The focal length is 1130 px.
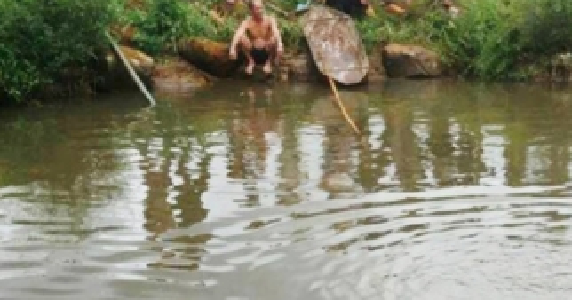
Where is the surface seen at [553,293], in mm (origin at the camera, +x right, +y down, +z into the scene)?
(1534, 828, 6425)

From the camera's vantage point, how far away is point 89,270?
23.0 ft

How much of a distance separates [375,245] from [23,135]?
519 cm

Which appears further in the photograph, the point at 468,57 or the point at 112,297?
the point at 468,57

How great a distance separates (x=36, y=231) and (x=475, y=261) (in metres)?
3.01

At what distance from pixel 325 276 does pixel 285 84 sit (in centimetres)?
793

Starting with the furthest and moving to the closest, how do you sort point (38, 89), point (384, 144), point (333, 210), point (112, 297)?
1. point (38, 89)
2. point (384, 144)
3. point (333, 210)
4. point (112, 297)

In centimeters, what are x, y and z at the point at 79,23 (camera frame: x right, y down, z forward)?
(-238, -146, 1321)

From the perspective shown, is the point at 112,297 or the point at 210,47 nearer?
the point at 112,297

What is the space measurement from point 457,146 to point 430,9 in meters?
5.15

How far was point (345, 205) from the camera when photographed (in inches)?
335

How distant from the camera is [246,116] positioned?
40.9 ft

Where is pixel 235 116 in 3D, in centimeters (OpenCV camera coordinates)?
(-55, -37, 1247)

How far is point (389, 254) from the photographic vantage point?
721 centimetres

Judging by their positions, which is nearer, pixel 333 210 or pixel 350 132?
pixel 333 210

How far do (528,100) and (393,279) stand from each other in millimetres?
6979

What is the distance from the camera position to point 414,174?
31.2 ft

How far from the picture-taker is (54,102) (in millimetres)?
13433

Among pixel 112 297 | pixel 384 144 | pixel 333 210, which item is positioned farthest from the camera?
pixel 384 144

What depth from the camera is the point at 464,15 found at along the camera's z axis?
49.3 ft

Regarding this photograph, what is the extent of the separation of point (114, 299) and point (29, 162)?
3.94 m

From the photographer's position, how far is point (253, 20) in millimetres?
14420

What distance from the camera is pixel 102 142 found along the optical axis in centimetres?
1101
